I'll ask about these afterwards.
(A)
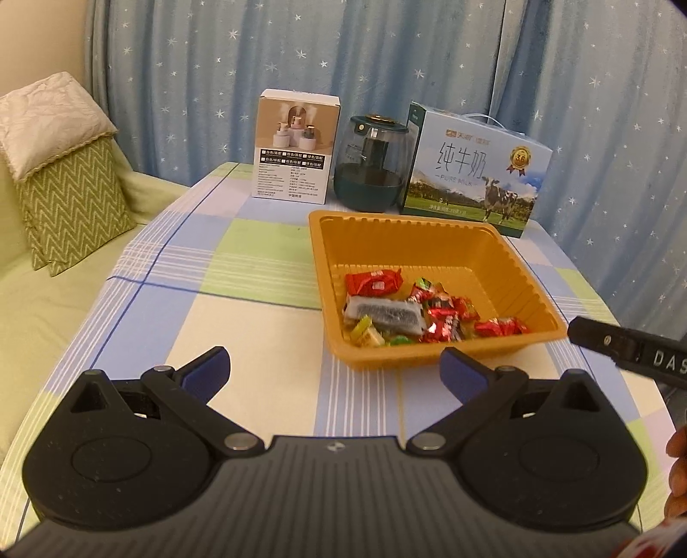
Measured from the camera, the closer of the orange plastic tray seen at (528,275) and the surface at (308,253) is the orange plastic tray seen at (528,275).
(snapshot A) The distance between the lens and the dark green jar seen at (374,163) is 20.1 inches.
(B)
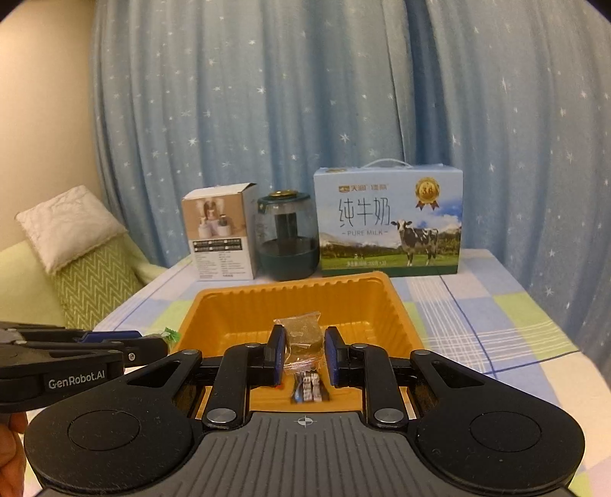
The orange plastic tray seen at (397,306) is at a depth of 12.6 inches.
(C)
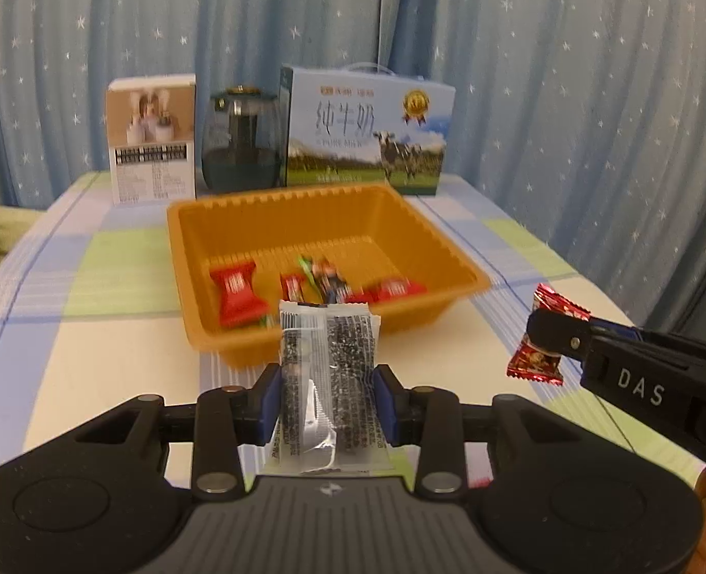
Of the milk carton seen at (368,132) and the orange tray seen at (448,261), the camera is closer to the orange tray.
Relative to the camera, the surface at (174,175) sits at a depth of 20.0 inches.
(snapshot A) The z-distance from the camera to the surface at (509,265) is 15.0 inches.
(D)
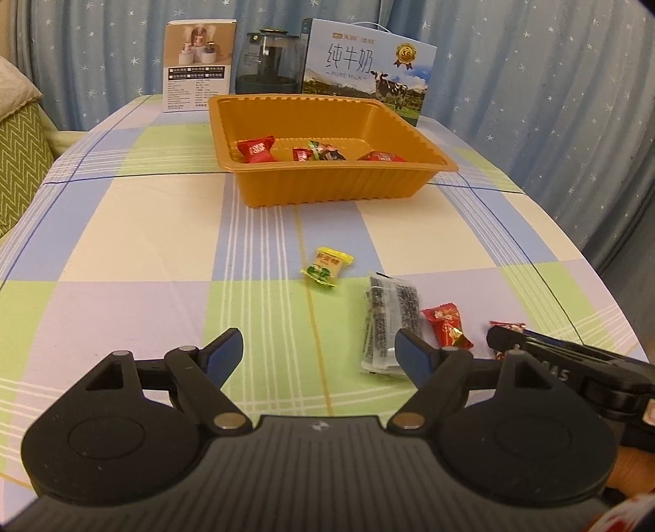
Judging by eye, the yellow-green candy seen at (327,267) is 9.6 inches from the camera.
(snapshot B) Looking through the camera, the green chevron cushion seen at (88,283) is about 36.1 inches away.
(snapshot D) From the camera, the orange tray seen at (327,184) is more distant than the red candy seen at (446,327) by 3.7 inches.
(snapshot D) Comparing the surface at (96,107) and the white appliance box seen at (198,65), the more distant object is the surface at (96,107).
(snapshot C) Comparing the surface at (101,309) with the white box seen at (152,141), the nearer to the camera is the surface at (101,309).
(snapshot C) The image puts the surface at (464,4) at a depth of 24.2 inches.
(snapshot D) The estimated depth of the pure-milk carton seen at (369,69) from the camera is 20.6 inches.
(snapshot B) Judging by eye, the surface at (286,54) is 25.3 inches from the camera.
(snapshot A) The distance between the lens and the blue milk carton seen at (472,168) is 20.2 inches.
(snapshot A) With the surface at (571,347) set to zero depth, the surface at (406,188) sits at 7.7 inches.
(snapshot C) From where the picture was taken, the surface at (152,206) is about 19.9 inches away.
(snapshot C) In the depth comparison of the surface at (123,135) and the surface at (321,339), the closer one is the surface at (321,339).
